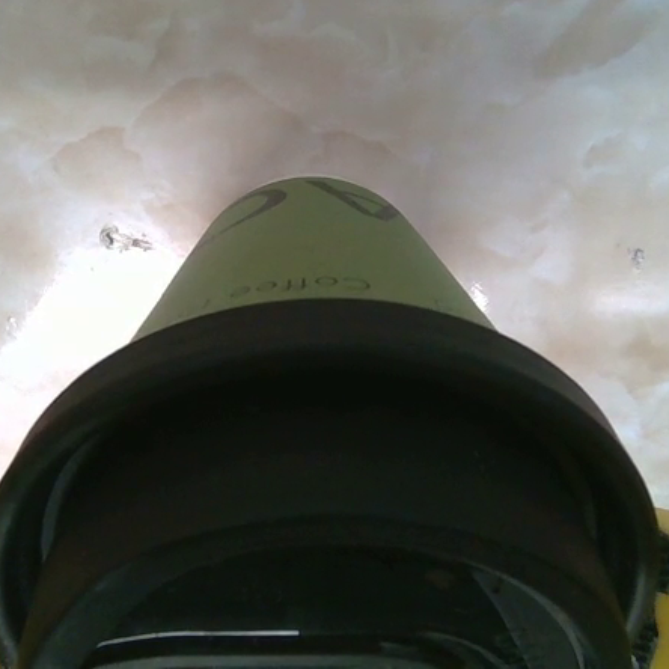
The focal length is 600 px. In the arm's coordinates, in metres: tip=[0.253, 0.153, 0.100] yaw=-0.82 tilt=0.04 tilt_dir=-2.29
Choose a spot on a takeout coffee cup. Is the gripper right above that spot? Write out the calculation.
Takeout coffee cup: at (305, 285)
Where the gripper would land: (317, 283)
Offset right in the image: about -0.001 m
Offset up in the image: about 0.042 m
Image right, in the arm's axes = (cos(yaw), sin(yaw)) = (cos(-0.82), sin(-0.82)) = (0.682, -0.731)
Image up, in the arm's axes = (-sin(yaw), cos(yaw)) = (0.731, 0.682)
Move = offset right * image right + offset up * image up = -0.001 * (0.682, -0.731) + 0.042 * (0.731, 0.682) = (0.030, 0.029) m
Goal = tip + move = (0.253, 0.153) + (0.030, 0.029) = (0.283, 0.182) m
Distance to move = sqrt(0.030^2 + 0.029^2) = 0.042 m
Lined up (within 0.02 m)? 0.042 >= 0.02, so no
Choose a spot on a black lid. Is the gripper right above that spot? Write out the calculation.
Black lid: at (318, 400)
Where the gripper would land: (317, 283)
Offset right in the image: about 0.000 m
Offset up in the image: about 0.037 m (as if seen from straight overhead; perspective puts the point's pixel below the landing spot)
Image right, in the arm's axes = (cos(yaw), sin(yaw)) = (cos(-0.82), sin(-0.82)) = (0.682, -0.731)
Image up, in the arm's axes = (-sin(yaw), cos(yaw)) = (0.731, 0.682)
Move = offset right * image right + offset up * image up = 0.000 * (0.682, -0.731) + 0.037 * (0.731, 0.682) = (0.027, 0.025) m
Goal = tip + move = (0.253, 0.153) + (0.027, 0.025) = (0.280, 0.178) m
Distance to move = sqrt(0.027^2 + 0.025^2) = 0.037 m
Lined up (within 0.02 m)? 0.037 >= 0.02, so no
